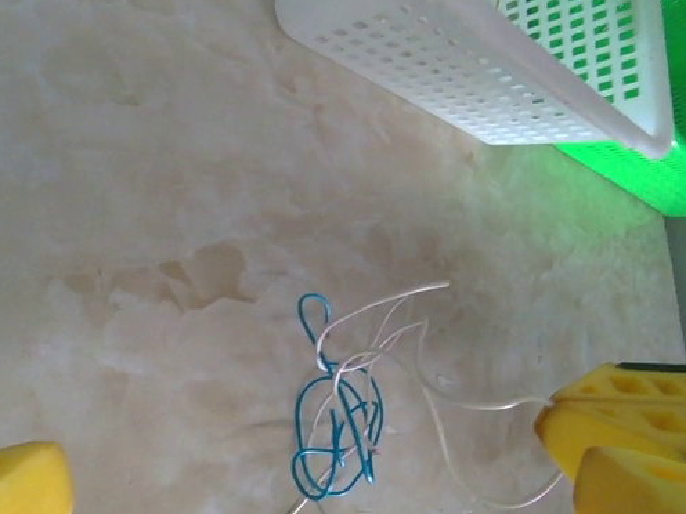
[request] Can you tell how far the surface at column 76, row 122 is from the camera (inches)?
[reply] 7.8 inches
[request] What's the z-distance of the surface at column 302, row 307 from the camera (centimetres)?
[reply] 25.6 centimetres
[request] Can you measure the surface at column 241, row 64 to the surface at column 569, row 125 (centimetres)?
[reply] 17.2 centimetres
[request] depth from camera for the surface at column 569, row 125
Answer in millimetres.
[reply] 293 millimetres
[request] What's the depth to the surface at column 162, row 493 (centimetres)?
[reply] 19.6 centimetres
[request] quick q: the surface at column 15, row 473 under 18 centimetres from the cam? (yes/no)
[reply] Yes
